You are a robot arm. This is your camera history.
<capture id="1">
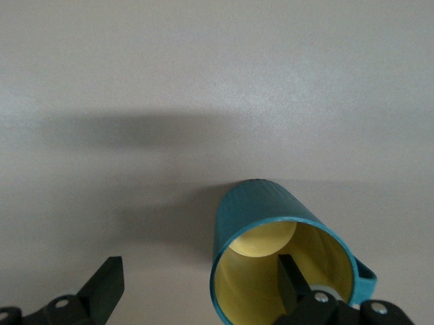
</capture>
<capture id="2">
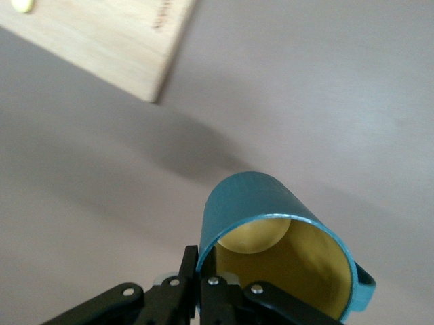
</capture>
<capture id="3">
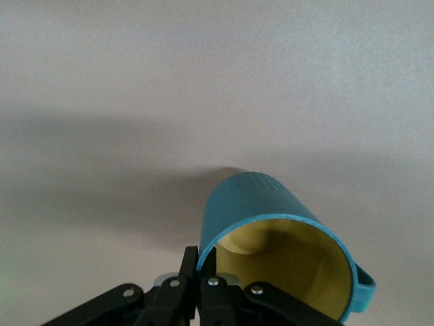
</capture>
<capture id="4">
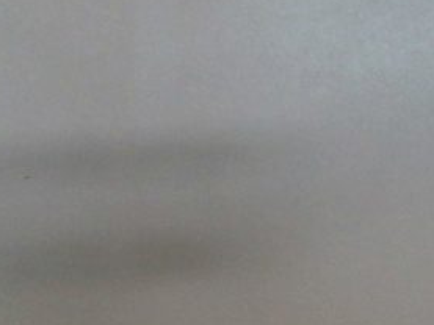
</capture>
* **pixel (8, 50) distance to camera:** 570mm
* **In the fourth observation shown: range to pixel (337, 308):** 570mm
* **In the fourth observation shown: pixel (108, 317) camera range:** 595mm
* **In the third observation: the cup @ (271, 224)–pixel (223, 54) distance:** 148mm
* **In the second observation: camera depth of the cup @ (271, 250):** 213mm
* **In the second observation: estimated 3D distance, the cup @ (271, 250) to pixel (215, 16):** 277mm
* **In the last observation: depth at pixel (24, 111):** 576mm
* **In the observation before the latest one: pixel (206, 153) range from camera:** 244mm
